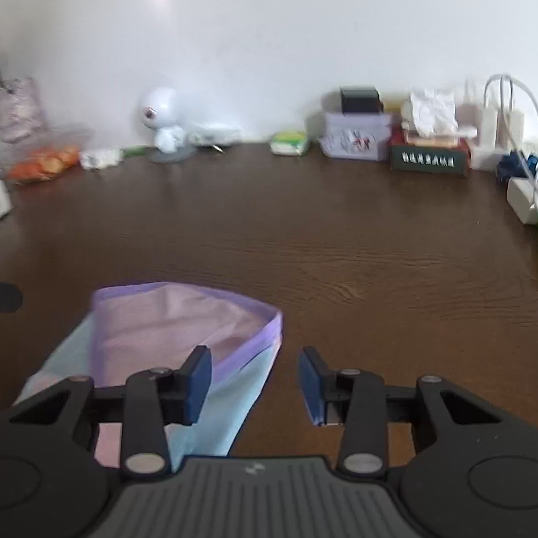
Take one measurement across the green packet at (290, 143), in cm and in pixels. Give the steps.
True size ≈ 5.9 cm
Opposite edges: (269, 143), (308, 143)
Apparent size = 308 - 269 = 39 px
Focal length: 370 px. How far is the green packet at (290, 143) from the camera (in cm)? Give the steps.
Depth = focal length × true size / apparent size = 370 × 5.9 / 39 = 56.0 cm
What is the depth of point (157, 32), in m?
0.578
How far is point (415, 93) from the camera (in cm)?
40.5
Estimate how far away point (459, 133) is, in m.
0.403
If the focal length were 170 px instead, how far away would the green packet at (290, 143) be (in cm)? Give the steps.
Depth = focal length × true size / apparent size = 170 × 5.9 / 39 = 25.7 cm
